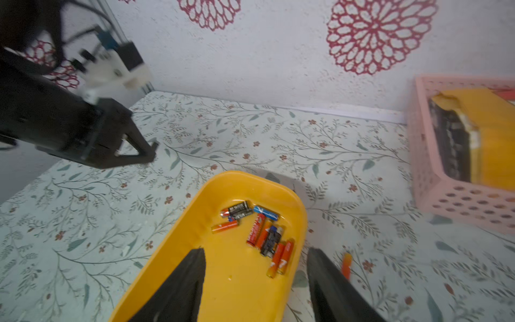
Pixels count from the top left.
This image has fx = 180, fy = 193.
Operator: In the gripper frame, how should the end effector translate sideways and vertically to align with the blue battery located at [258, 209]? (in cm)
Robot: 0.3 cm right, then 12.3 cm down
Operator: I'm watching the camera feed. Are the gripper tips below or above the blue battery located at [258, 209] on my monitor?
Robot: below
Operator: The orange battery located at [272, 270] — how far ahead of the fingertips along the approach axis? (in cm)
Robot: 9.5 cm
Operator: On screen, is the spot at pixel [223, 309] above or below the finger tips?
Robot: below
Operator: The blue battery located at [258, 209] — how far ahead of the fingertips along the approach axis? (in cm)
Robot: 17.6 cm
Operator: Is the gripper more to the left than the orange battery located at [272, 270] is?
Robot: yes
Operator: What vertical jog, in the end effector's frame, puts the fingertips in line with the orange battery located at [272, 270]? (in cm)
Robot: 15.2 cm down
